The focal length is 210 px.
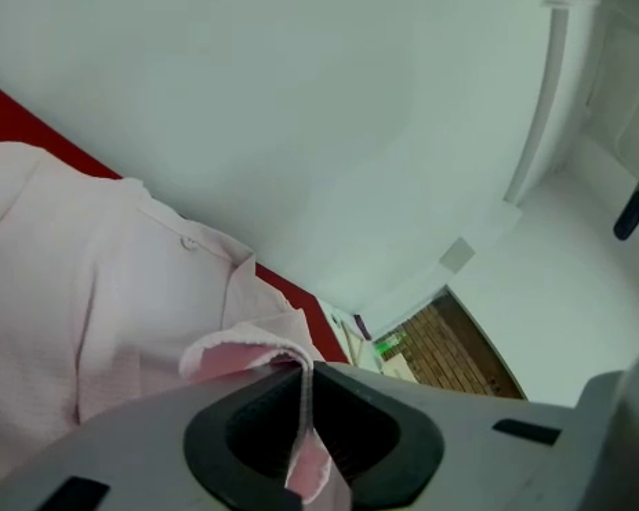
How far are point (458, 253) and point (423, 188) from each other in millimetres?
866

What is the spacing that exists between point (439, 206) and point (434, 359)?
1.105 metres

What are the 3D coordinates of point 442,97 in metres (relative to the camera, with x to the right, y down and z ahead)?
(0.292, -0.368, 0.387)

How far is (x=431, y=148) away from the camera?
50.2cm

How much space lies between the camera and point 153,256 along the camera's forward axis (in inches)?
7.90

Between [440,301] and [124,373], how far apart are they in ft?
5.636

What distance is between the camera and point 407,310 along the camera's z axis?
4.358 feet

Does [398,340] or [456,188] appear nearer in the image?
[456,188]

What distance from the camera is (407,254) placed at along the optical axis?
38.52 inches

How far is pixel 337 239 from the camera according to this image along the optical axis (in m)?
0.601

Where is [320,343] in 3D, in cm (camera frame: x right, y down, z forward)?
(0.6, 23.2, 52.6)

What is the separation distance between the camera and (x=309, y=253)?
0.585 metres

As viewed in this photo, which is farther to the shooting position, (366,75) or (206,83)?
(366,75)

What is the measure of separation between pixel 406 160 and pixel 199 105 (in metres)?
0.474

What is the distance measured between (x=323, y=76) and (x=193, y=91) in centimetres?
19.1

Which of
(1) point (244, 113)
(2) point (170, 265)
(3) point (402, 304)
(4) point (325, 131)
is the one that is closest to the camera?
(2) point (170, 265)

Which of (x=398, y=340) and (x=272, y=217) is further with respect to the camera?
(x=398, y=340)

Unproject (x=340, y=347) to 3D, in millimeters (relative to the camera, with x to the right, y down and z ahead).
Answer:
(70, 295, 638)

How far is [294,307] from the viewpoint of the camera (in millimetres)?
523

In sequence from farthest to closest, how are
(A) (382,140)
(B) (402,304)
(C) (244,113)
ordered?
(B) (402,304)
(A) (382,140)
(C) (244,113)

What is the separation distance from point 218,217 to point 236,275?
122mm

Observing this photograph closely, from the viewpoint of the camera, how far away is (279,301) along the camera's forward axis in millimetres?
413

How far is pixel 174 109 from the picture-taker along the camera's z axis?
0.672ft
